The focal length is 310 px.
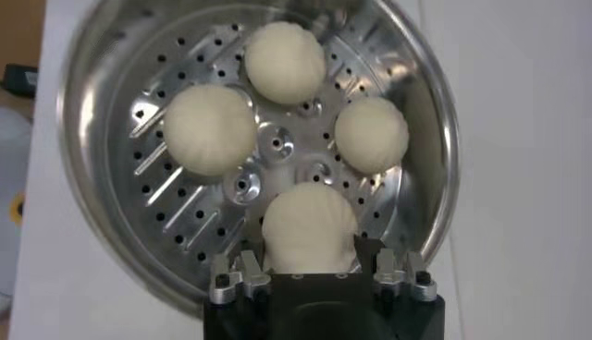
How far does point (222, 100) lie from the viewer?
223 millimetres

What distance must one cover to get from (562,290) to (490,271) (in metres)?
0.169

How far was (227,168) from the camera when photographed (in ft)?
0.770

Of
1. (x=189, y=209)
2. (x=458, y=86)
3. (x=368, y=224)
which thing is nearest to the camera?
(x=189, y=209)

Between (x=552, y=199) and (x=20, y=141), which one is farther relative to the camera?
(x=20, y=141)

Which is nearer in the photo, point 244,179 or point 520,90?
point 244,179

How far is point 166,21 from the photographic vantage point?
259 mm

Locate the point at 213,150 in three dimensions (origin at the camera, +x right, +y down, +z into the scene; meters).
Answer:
(-0.061, -0.017, 0.218)

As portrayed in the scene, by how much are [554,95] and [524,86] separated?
78 millimetres

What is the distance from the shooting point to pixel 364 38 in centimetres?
29.9

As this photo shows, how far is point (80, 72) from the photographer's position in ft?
0.596

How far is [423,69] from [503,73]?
367 millimetres

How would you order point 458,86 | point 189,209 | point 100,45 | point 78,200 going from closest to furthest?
point 78,200 → point 100,45 → point 189,209 → point 458,86

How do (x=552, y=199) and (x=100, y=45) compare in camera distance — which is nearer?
(x=100, y=45)

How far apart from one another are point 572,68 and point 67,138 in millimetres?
806

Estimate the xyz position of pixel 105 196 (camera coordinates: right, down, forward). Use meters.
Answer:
(-0.126, 0.015, 0.198)

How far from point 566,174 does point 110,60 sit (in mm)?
722

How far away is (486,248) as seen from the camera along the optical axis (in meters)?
0.497

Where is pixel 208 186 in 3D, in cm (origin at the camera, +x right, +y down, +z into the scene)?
(-7.7, 1.1, 25.9)

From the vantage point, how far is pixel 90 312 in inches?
13.24

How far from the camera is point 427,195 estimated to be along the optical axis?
270 millimetres

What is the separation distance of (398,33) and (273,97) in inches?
4.98

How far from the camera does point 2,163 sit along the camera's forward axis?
30.41 inches
